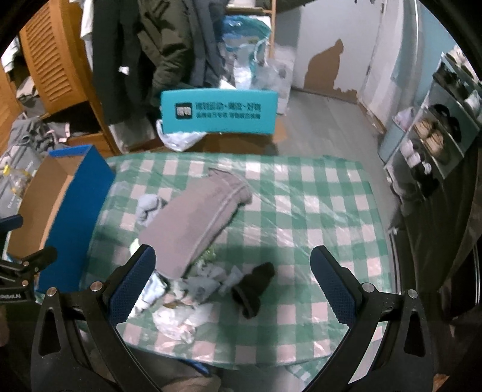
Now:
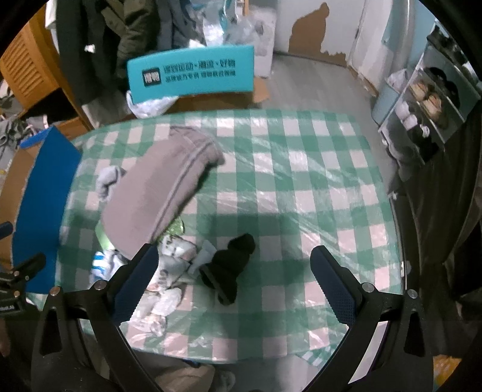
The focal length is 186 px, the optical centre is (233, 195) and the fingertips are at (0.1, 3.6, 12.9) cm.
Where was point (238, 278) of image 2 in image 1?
[260, 296]
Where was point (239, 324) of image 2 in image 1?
[258, 334]
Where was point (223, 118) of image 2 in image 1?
[251, 162]
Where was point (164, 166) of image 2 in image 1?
[206, 203]
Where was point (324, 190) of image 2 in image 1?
[331, 229]
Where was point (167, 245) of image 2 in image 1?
[202, 268]
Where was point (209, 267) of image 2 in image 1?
[240, 287]
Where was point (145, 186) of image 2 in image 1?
[187, 218]
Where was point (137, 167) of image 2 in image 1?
[177, 200]
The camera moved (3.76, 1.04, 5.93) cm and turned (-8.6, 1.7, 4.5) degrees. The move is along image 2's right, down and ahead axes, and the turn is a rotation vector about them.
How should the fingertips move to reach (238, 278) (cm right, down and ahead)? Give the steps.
Same point in image 1: (260, 296)
Lens distortion: too large to triangulate
Depth ≈ 22.7 cm
Right of the camera ≈ 0.6 cm
Down from the camera ≈ 10.8 cm
Offset = (right, down, depth) - fingertips = (0.6, 10.8, 22.7) - (0.1, 3.6, 12.9) = (0.5, 7.2, 9.8) cm
Between the fingers? no
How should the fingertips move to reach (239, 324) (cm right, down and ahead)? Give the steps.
Same point in image 1: (258, 334)
Lens distortion: too large to triangulate
Depth ≈ 18.9 cm
Right of the camera ≈ 0.8 cm
Down from the camera ≈ 15.9 cm
Offset = (right, down, depth) - fingertips = (0.8, 15.9, 18.9) - (0.1, 3.6, 12.9) = (0.7, 12.3, 6.0) cm
Between the fingers? no
